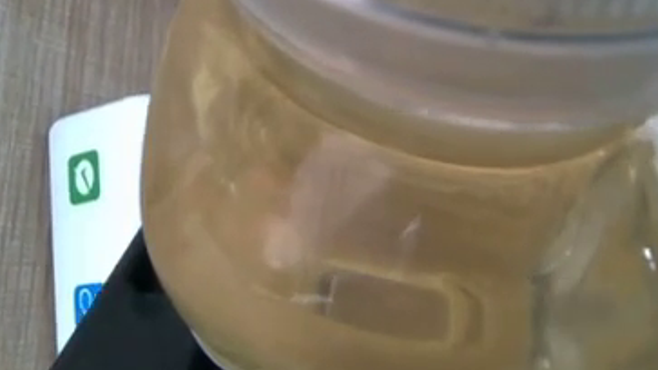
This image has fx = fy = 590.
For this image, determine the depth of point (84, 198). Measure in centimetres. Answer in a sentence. In camera coordinates, point (84, 198) has a depth of 20.8 centimetres.
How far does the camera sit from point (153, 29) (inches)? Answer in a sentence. Point (153, 29) lies at roughly 10.8 inches from the camera.
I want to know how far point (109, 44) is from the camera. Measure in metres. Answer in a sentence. Measured from the camera, point (109, 44) is 0.255 metres away.
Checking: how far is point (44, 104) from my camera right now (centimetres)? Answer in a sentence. From the viewpoint of this photo, point (44, 104) is 22.8 centimetres away.
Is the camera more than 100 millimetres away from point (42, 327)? yes
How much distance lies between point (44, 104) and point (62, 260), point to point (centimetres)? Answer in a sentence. The distance from point (44, 104) to point (62, 260) is 6.1 centimetres.
